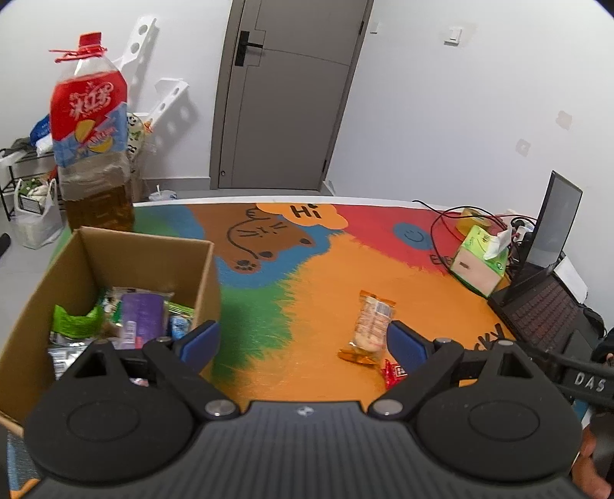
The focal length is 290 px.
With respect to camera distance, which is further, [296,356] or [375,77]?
[375,77]

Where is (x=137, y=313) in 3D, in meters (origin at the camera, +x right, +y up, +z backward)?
(-0.139, -0.047, -0.206)

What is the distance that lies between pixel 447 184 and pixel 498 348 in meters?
1.187

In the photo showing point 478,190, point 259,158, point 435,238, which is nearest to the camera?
point 435,238

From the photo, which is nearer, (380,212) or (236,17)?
(380,212)

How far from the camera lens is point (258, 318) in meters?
0.317

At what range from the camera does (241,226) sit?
0.444 metres

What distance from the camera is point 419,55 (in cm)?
107.0

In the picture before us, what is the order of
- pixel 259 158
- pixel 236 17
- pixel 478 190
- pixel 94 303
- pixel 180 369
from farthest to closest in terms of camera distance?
pixel 259 158 > pixel 236 17 > pixel 478 190 > pixel 94 303 > pixel 180 369

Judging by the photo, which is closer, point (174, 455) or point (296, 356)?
point (174, 455)

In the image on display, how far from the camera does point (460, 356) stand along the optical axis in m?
0.081

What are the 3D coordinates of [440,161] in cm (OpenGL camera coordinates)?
(59.6, 41.7, -109.7)

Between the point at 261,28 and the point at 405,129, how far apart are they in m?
1.035

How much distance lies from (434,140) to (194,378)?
4.362 ft

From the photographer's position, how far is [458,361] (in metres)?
0.081

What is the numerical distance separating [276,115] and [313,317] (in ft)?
5.581

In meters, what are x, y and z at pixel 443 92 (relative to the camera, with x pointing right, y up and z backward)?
(0.613, 0.722, -0.999)

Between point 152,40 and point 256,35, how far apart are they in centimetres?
61.9

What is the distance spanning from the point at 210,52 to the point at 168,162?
2.511ft

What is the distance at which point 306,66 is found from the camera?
1.523 meters

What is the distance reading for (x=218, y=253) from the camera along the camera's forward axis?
384 millimetres

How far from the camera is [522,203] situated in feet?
2.475

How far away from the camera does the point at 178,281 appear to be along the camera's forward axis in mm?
266
